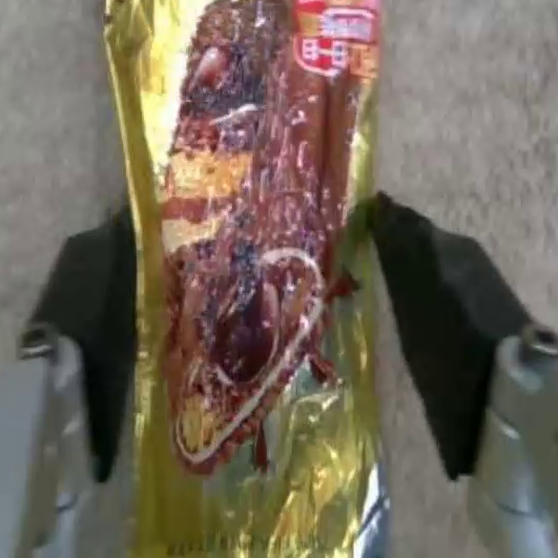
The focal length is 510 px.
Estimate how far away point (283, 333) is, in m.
0.12
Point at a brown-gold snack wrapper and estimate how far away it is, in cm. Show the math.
Position in the image: (252, 174)
Edge pixels: (134, 214), (374, 212)
Size in pixels = √((374 - 134)² + (214 - 212)²) = 240 px
Physical size ≈ 5.7 cm
Distance from the camera = focal length × physical size / size in pixels = 510 × 5.7 / 240 = 12.1 cm
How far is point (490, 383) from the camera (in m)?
0.09
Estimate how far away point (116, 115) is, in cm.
12.6
